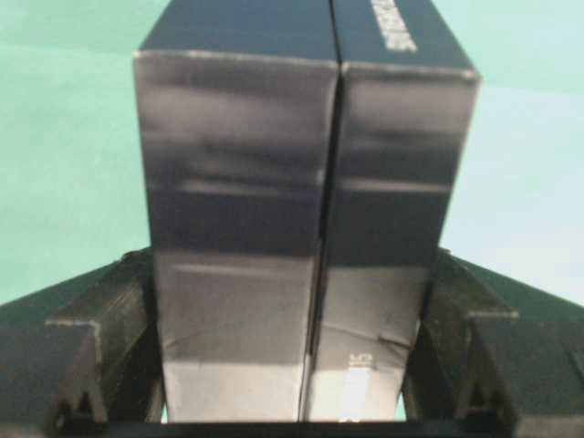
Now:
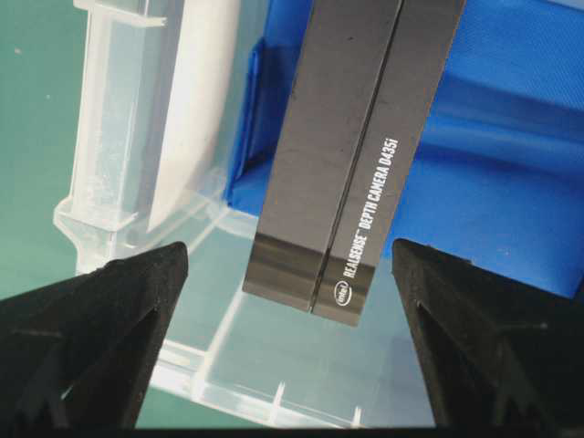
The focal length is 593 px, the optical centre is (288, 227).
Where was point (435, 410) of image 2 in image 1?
on the gripper
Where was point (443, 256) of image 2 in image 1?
on the gripper
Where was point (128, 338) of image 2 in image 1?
on the gripper
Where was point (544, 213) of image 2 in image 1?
out of view
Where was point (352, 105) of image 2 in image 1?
out of view
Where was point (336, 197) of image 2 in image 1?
out of view
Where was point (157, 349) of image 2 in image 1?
on the gripper
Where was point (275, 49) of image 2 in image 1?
out of view
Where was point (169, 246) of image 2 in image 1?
on the gripper
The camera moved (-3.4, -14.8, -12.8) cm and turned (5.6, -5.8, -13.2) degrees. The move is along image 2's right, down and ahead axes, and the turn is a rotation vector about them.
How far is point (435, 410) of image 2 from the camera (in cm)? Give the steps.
In image 1: it moves with the camera, so can't triangulate
Depth by eye ≈ 12.0 cm
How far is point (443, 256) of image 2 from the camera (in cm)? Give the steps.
In image 1: it moves with the camera, so can't triangulate
Depth by eye ≈ 12.7 cm
